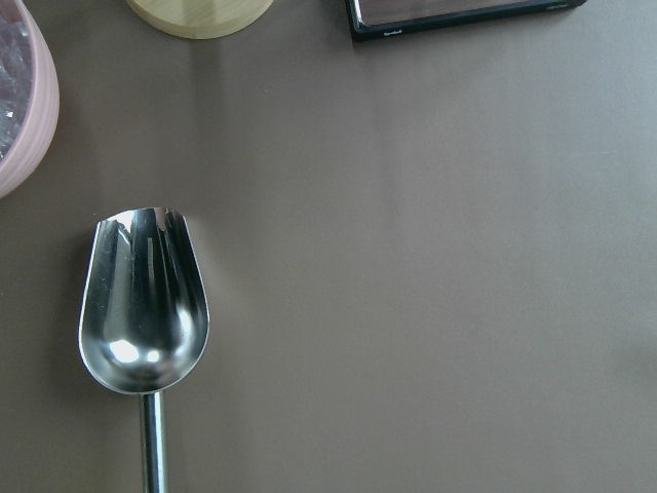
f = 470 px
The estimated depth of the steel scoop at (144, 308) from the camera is 37 cm.
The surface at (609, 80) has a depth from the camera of 42 cm.
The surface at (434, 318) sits 40 cm from the camera.
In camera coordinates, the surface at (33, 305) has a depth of 39 cm.
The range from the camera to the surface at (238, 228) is 40 cm.
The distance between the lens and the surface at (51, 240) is 39 cm.
